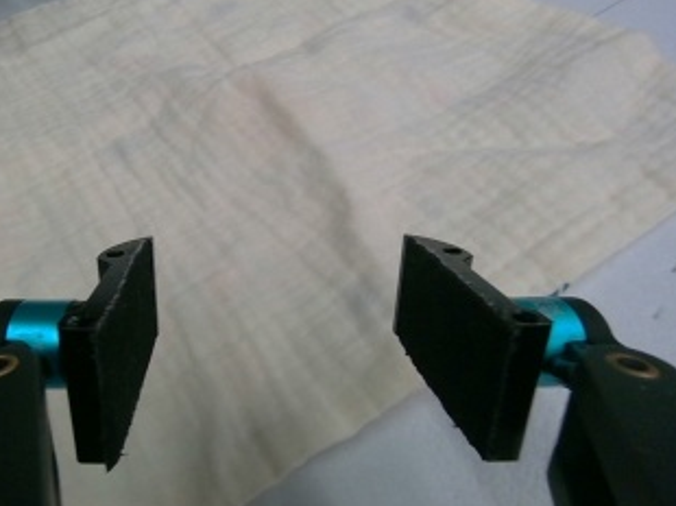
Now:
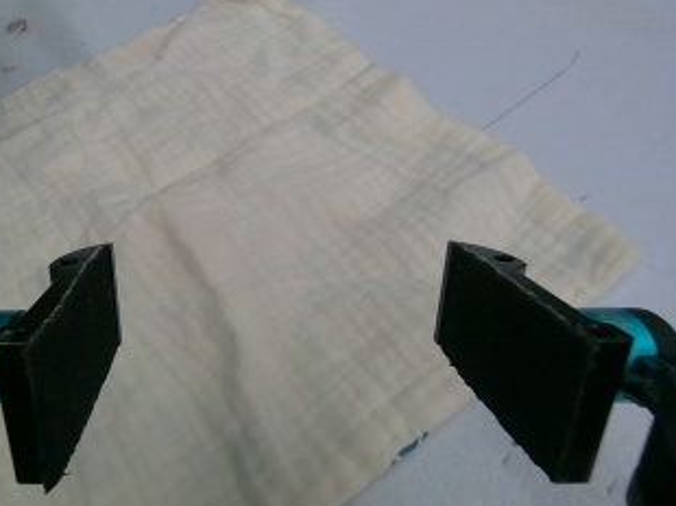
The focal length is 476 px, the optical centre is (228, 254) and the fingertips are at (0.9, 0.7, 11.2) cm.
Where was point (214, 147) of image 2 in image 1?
[298, 34]
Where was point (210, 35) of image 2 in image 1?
out of view
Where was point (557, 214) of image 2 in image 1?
out of view
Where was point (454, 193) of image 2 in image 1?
[571, 66]
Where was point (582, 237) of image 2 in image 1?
out of view
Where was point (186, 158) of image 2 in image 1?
[268, 43]
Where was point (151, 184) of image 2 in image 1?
[233, 64]
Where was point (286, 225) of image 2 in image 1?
[386, 98]
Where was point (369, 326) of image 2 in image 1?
[490, 186]
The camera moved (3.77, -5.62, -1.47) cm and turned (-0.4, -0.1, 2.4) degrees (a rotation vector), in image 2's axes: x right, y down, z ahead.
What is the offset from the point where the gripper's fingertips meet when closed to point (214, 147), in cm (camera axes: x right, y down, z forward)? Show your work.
In image 1: (298, 34)
Lens distortion: small
With the camera's turn undone = (298, 34) rotated by (0.4, 0.1, -2.4) degrees = (290, 27)
Shift in y = 27 - 147 = -120 px
Pixels from centre = 27 - 254 = -227 px
Depth = (focal length * move down - pixels from centre * move ahead) / shift = (476 * (-5.62) - (-227) * (-1.47)) / (-120) = (-2675.12 - 333.69) / (-120) = -3008.81 / (-120) = 25.1 cm
Right of the camera = (x - centre x) * depth / focal length = (214 - 228) * 25.1 / 476 = -0.7 cm
Down from the camera = (y - centre y) * depth / focal length = (147 - 254) * 25.1 / 476 = -5.6 cm
From the fingertips = (right, down, depth) - fingertips = (-0.7, -5.6, 25.1) - (0.9, 0.7, 11.2) = (-1.6, -6.3, 13.9) cm
Between the fingers? no
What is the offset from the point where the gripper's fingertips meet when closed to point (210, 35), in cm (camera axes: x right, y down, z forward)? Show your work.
In image 1: out of view, so can't triangulate
Estimated depth ~ 30.7 cm
Right of the camera = (x - centre x) * depth / focal length = (210 - 228) * 30.7 / 476 = -1.2 cm
Down from the camera = (y - centre y) * depth / focal length = (35 - 254) * 30.7 / 476 = -14.1 cm
From the fingertips = (right, down, depth) - fingertips = (-1.2, -14.1, 30.7) - (0.9, 0.7, 11.2) = (-2.1, -14.8, 19.5) cm
Between the fingers? no
